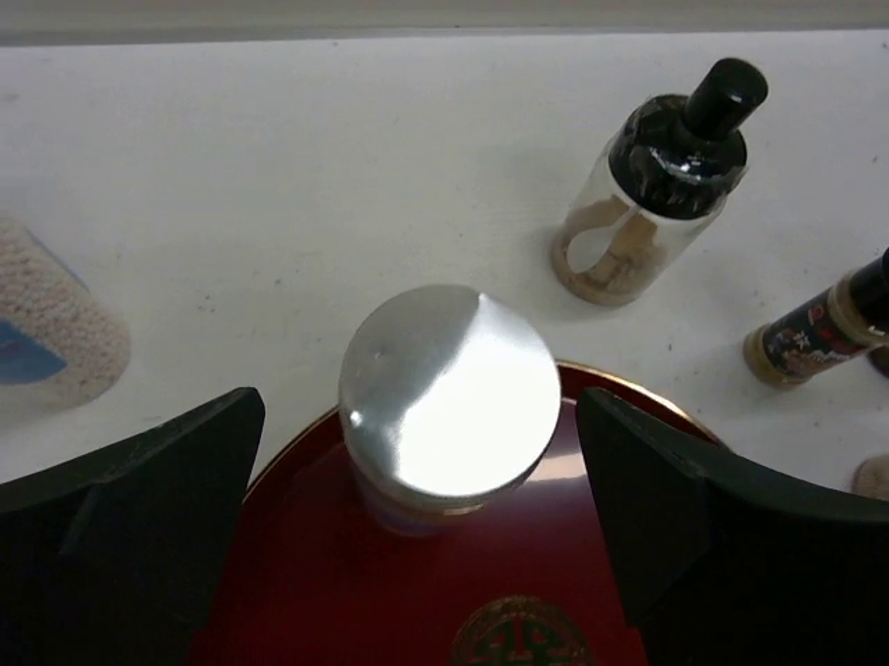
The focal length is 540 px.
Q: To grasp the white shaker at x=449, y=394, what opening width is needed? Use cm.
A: Probably around 5.9 centimeters.
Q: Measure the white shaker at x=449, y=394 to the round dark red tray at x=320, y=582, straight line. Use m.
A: Approximately 0.163 meters.
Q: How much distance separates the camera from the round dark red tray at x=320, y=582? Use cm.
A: Roughly 25.3 centimeters.
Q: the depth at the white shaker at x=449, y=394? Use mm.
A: Roughly 138 millimeters from the viewpoint.
